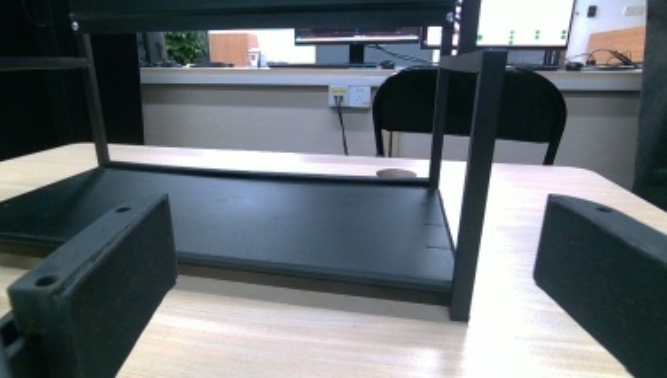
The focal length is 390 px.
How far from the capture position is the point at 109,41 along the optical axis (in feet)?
4.599

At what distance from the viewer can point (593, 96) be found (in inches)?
56.74

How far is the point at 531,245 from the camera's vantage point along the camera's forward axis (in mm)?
327

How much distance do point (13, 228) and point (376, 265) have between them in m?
0.289

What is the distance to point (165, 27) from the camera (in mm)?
352

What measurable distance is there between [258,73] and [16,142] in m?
0.931

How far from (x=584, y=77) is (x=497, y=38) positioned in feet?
1.367

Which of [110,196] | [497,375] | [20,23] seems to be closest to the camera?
[497,375]

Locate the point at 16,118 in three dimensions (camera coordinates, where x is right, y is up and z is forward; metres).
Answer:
(-1.147, 0.257, 1.342)

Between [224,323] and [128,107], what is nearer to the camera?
[224,323]

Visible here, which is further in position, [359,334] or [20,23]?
[20,23]

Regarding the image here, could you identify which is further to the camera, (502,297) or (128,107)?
(128,107)

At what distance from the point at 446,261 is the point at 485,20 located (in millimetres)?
1730

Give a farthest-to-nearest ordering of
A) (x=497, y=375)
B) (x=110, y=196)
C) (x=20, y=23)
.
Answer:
(x=20, y=23), (x=110, y=196), (x=497, y=375)

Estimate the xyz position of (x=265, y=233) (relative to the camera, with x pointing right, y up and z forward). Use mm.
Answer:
(-51, -33, 287)

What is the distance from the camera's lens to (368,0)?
318 mm

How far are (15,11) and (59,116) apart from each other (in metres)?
0.377

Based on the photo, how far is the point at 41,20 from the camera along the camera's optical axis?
1307 millimetres

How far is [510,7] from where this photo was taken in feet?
5.386

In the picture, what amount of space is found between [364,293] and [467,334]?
63 millimetres

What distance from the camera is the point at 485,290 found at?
10.02 inches

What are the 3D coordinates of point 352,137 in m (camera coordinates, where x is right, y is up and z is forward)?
(0.078, 0.219, 1.648)

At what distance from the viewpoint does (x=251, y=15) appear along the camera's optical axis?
337 mm
